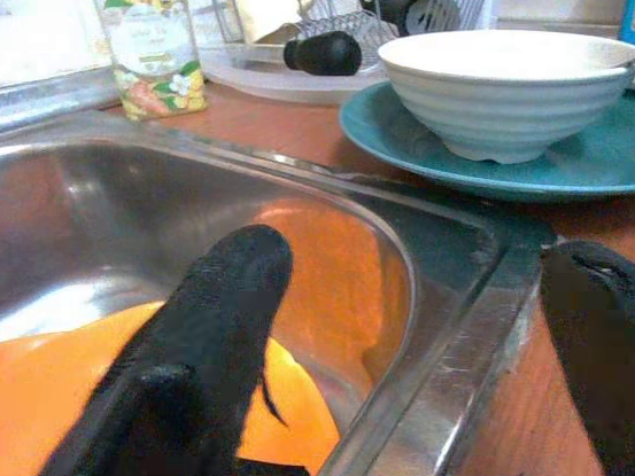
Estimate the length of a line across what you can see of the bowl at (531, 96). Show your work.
Real span ≈ 12.3 cm
Edge pixels: (400, 96), (619, 96)
Apparent span = 619 - 400 = 219 px
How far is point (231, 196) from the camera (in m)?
0.33
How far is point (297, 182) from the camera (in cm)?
30.0
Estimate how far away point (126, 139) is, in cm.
37.4
